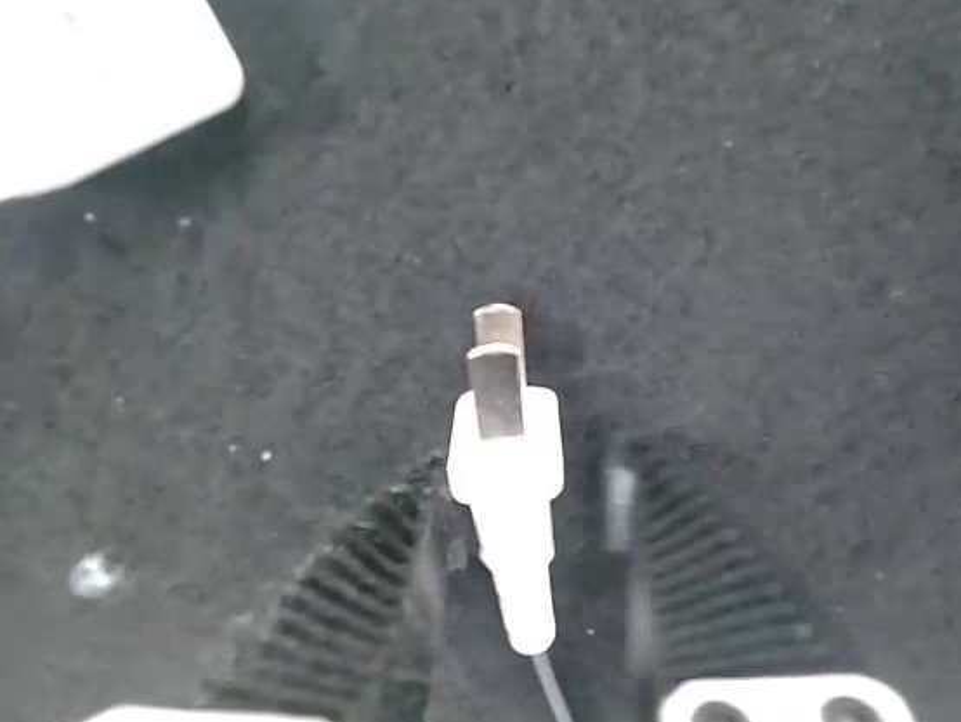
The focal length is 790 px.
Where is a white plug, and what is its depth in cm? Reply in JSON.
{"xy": [507, 438], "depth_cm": 10.3}
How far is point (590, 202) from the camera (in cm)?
10.6
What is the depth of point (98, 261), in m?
0.103
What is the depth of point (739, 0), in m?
0.099
